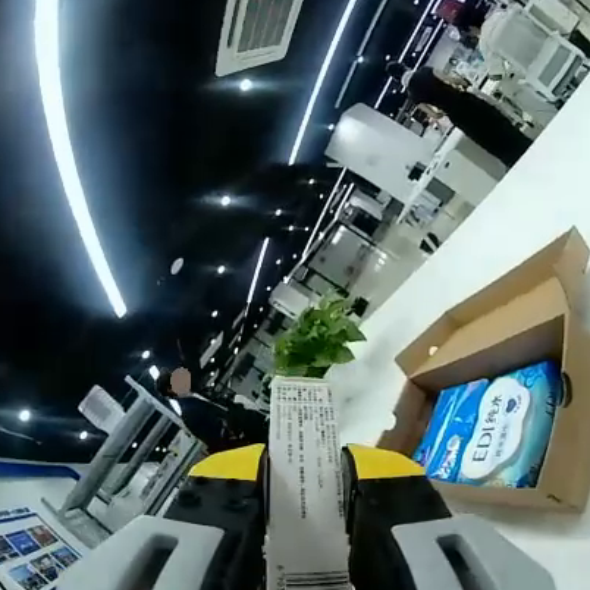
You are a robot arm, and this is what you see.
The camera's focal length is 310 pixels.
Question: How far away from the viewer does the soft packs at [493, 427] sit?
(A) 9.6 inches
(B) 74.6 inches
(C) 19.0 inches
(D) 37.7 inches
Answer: (A)

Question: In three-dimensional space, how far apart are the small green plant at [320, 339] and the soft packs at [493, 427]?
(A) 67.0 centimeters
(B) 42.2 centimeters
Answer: (A)

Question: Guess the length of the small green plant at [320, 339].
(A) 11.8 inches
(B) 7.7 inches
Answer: (A)

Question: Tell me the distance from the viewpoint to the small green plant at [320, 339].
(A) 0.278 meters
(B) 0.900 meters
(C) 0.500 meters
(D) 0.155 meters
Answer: (B)

